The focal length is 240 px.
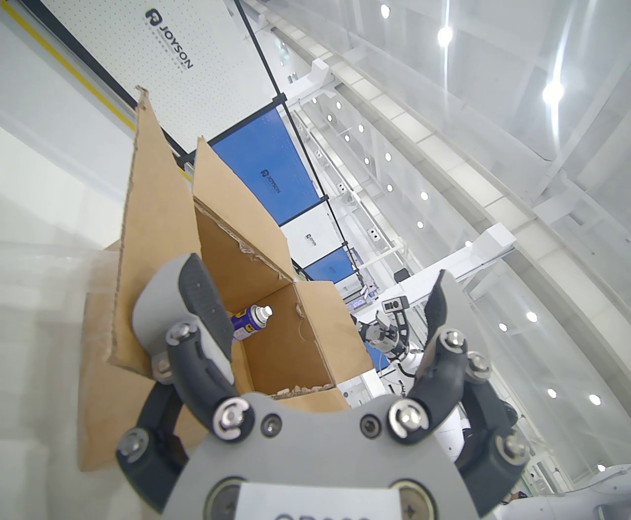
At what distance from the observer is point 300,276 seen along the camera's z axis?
4.71 metres

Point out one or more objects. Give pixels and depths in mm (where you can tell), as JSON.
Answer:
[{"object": "spray can", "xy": [252, 318]}, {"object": "box", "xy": [157, 222], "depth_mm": 125}]

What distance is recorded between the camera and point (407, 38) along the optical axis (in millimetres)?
5676

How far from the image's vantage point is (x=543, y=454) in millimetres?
6226

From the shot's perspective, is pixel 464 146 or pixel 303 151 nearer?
pixel 303 151

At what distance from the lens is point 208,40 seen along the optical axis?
158.2 centimetres

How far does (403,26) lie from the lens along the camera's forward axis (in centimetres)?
556.7

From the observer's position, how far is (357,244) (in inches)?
335.86

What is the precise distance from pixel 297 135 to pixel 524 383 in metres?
8.80

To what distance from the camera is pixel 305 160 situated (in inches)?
105.68

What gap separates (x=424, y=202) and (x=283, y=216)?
570.9cm

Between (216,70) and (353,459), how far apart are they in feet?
7.92

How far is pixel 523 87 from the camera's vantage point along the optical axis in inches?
160.10

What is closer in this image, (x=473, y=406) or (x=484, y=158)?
(x=473, y=406)

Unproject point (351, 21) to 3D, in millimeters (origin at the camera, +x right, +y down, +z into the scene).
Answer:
(921, -7496, 6941)

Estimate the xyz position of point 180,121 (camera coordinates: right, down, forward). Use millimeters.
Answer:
(-1200, -1181, 1936)

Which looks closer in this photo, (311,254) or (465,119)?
(311,254)

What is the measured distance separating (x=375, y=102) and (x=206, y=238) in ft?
29.05
